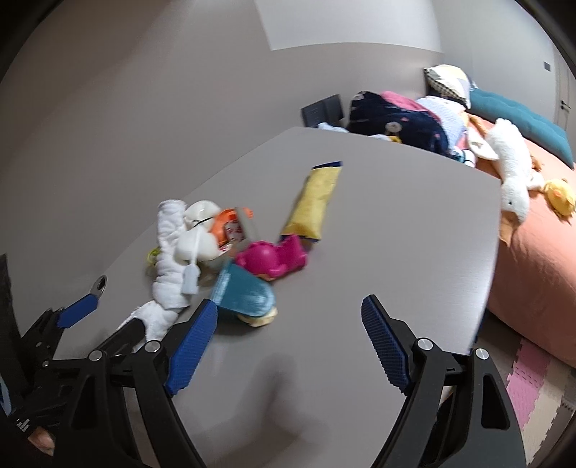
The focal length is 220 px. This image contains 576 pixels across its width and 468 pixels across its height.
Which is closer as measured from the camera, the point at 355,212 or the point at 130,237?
the point at 355,212

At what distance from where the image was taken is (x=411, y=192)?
0.261 meters

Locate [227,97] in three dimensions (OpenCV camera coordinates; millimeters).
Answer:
(-127, -297, 368)

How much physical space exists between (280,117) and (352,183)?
0.309 metres

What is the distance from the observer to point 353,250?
226 millimetres

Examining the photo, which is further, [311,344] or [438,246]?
[438,246]

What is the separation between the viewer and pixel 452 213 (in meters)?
0.219

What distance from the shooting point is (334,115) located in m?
0.589

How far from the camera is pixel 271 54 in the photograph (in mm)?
372

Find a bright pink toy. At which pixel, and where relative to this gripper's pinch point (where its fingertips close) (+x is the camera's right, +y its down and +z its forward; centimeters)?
(273, 257), offset (-1.6, -2.2, 7.3)

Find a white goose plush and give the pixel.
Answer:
(511, 172)

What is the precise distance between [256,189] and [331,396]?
30.7 centimetres

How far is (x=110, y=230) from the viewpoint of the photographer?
314 millimetres

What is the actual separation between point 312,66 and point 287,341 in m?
0.637

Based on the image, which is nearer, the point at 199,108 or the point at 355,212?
the point at 355,212

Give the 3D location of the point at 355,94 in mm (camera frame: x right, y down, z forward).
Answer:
(232, -523, 626)

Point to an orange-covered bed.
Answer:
(532, 259)

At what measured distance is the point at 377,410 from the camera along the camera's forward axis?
4.75 inches

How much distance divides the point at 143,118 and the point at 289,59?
1.211 ft

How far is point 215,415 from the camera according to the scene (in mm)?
141
